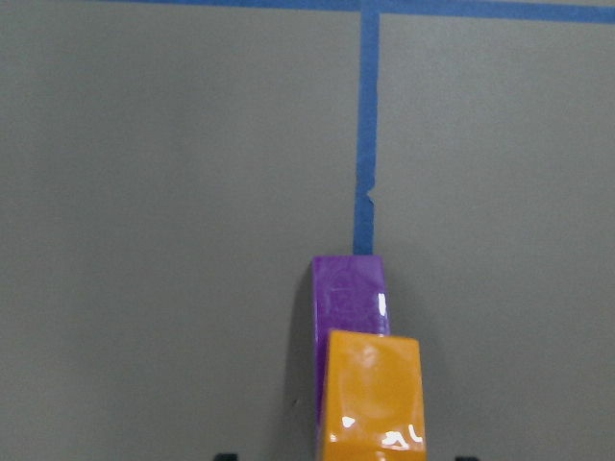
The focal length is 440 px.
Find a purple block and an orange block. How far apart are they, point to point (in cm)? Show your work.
Purple block: at (349, 287), depth ≈ 19.0 cm
Orange block: at (372, 402), depth ≈ 15.0 cm
Offset in the image plane ≈ 3.4 cm
Depth offset = 19.0 - 15.0 = 4.0 cm
Total distance = √(offset in the image plane² + depth offset²) = √(3.4² + 4.0²) = 5.2 cm
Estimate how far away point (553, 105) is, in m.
0.230
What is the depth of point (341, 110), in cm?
22.9
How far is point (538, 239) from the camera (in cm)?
22.0
